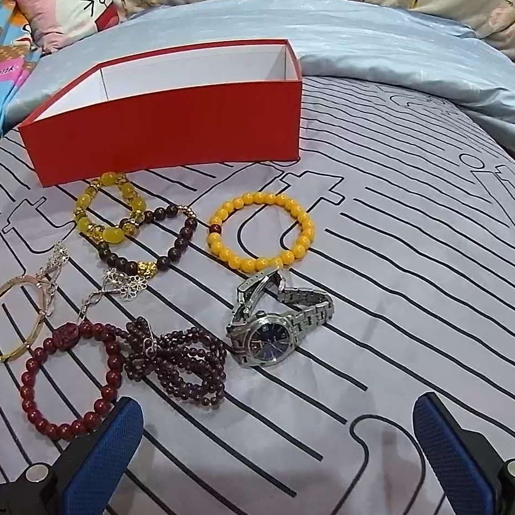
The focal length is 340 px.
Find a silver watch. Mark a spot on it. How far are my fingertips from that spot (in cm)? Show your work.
Where the fingertips would meet: pixel (282, 400), depth ≈ 12.9 cm
Silver watch: pixel (264, 339), depth ≈ 14.6 cm
Forward = object depth - fingertip depth = 14.6 - 12.9 = 1.7 cm
Right of the fingertips ≈ -0.8 cm
Down from the fingertips ≈ -2.2 cm
Straight-line distance = √(forward² + right² + down²) = √(1.7² + (-0.8)² + (-2.2)²) = 2.9 cm
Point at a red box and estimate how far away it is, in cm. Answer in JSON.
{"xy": [221, 102], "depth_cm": 19.7}
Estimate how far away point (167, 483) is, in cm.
11.9
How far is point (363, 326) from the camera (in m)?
0.162
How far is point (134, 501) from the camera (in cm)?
11.3
